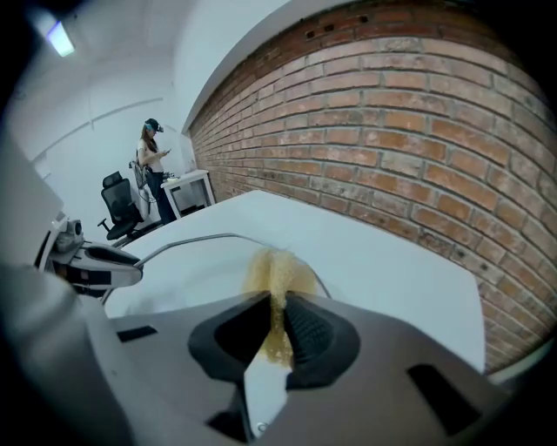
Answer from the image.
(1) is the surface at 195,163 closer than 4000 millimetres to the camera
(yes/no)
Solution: yes
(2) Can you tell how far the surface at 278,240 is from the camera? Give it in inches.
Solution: approximately 11.3 inches
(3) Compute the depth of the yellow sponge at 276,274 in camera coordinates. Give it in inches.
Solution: approximately 4.4 inches
